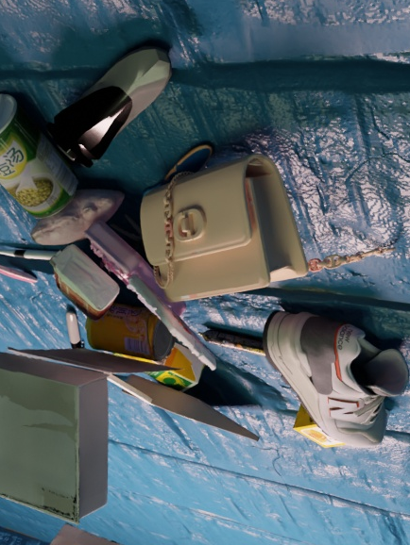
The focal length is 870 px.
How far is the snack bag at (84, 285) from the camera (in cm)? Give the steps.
Edges: (53, 255), (110, 306)
True size ≈ 9.0 cm
Size in pixels = √((110 - 53)² + (306 - 255)²) = 76 px
Distance from the camera = focal length · true size / size in pixels = 870 · 9.0 / 76 = 103.0 cm
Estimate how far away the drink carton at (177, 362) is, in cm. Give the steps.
Edges: (187, 350), (159, 383)
True size ≈ 6.1 cm
Size in pixels = √((187 - 159)² + (383 - 350)²) = 43 px
Distance from the camera = focal length · true size / size in pixels = 870 · 6.1 / 43 = 123.4 cm
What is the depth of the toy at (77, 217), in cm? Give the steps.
Edges: (40, 244), (114, 190)
True size ≈ 9.8 cm
Size in pixels = √((114 - 40)² + (244 - 190)²) = 92 px
Distance from the camera = focal length · true size / size in pixels = 870 · 9.8 / 92 = 92.7 cm
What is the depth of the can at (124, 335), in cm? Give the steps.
Edges: (85, 323), (174, 340)
True size ≈ 12.0 cm
Size in pixels = √((174 - 85)² + (340 - 323)²) = 91 px
Distance from the camera = focal length · true size / size in pixels = 870 · 12.0 / 91 = 114.7 cm
